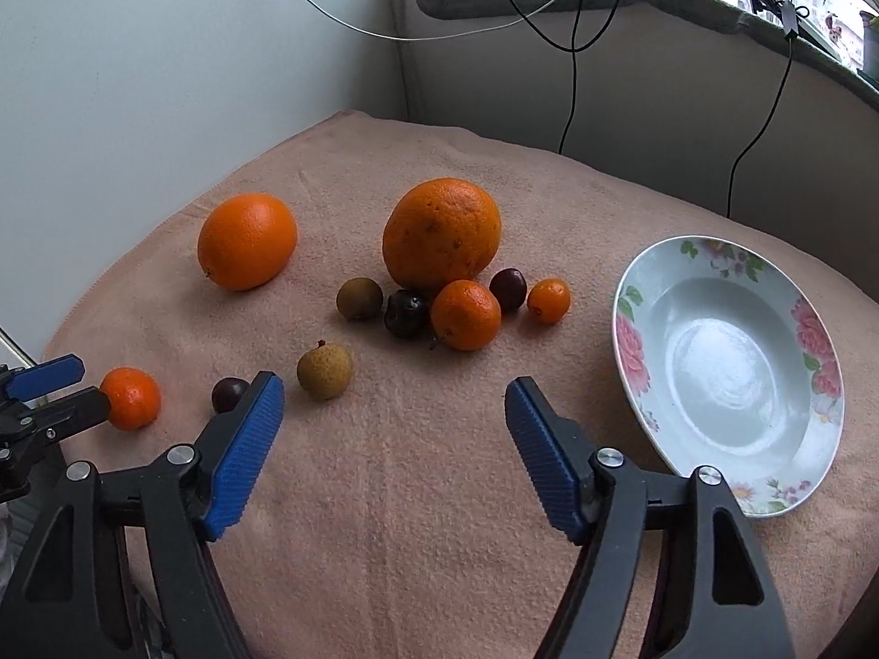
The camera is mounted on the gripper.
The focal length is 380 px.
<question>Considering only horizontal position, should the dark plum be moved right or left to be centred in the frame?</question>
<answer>Right.</answer>
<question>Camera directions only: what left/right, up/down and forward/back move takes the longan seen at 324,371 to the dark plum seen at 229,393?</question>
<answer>52 mm to the left, 15 mm down and 1 mm back.</answer>
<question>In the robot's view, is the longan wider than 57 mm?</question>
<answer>Nope.</answer>
